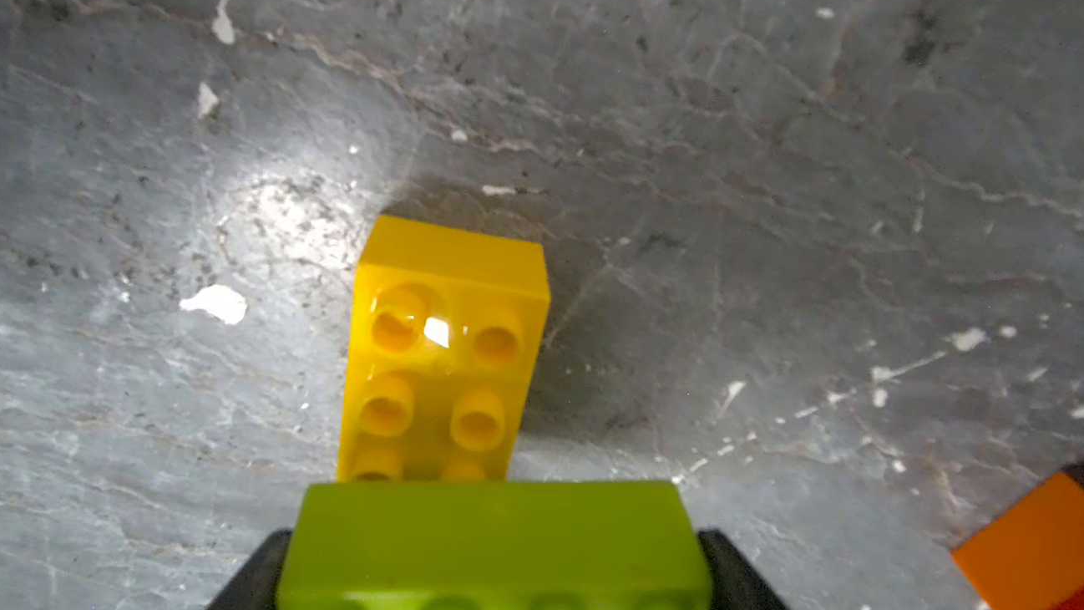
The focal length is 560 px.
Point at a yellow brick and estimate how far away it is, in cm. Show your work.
Location: (451, 361)
Edge pixels: (349, 347), (534, 366)
Apparent span = sqrt((534 - 349)**2 + (366 - 347)**2) = 186 px
True span ~ 3.2 cm
Depth = focal length * true span / apparent span = 560 * 3.2 / 186 = 9.6 cm
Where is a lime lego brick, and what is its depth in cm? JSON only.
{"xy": [492, 602], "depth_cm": 8.6}
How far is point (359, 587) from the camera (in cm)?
8.4
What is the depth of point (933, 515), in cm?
13.8
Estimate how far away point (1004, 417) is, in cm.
12.6
